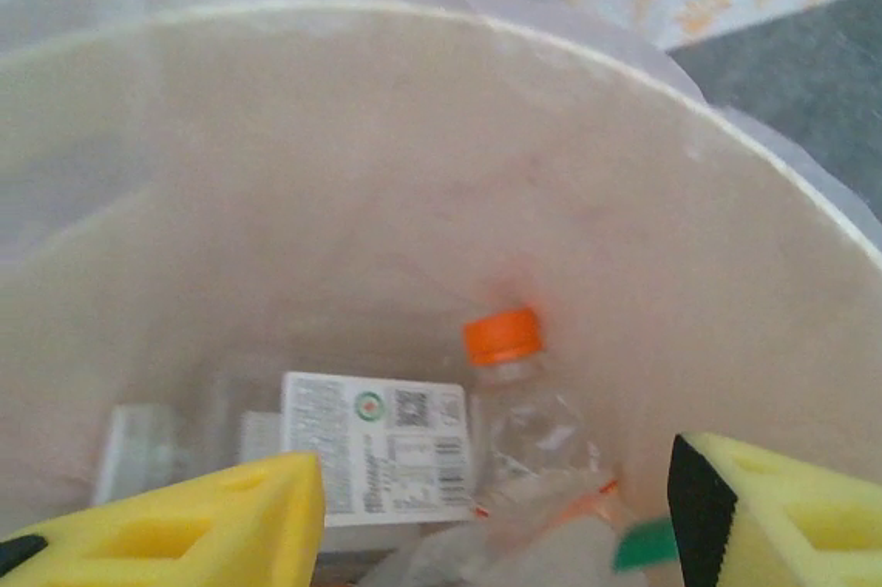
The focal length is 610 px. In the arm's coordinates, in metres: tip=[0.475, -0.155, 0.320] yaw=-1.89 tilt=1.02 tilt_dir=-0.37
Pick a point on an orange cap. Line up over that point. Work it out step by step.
Orange cap: pixel (499, 339)
Spot straight below the gripper: (463, 581)
Gap right in the image ≈ 0.009 m
Gap up in the image ≈ 0.071 m
Image right, in the arm's axes = (cos(yaw), sin(yaw)) = (cos(-1.89), sin(-1.89)) = (-0.314, -0.949)
Image up, in the arm's axes = (-sin(yaw), cos(yaw)) = (0.949, -0.314)
Move = gap right * image right + gap up * image up = 0.009 * (-0.314, -0.949) + 0.071 * (0.949, -0.314) = (0.065, -0.031) m
Goal = tip + move = (0.475, -0.155) + (0.065, -0.031) = (0.540, -0.186) m
Length of the move = sqrt(0.065^2 + (-0.031)^2) = 0.072 m
Already lined up (within 0.02 m)? 0.072 >= 0.02, so no
